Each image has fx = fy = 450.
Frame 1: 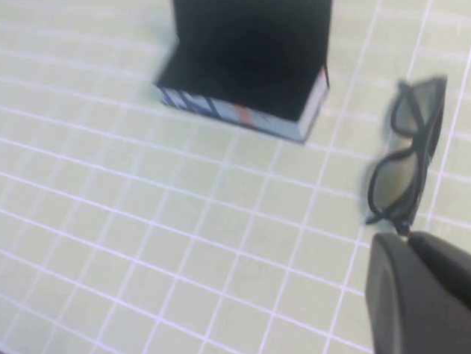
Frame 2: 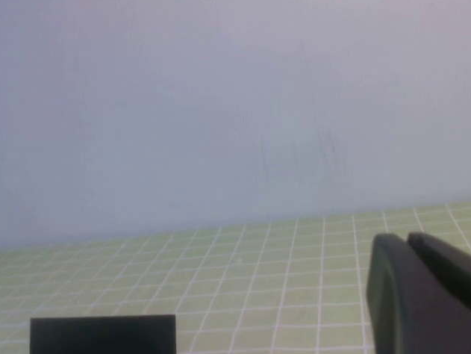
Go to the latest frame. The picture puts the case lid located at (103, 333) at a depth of 43.3 centimeters.
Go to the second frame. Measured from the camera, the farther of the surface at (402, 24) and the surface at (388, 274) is the surface at (402, 24).
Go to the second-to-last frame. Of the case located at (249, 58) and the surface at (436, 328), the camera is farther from the case located at (249, 58).
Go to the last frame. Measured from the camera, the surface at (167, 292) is 69.4 centimeters away.
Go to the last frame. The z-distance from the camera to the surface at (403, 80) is 73.9 centimeters.
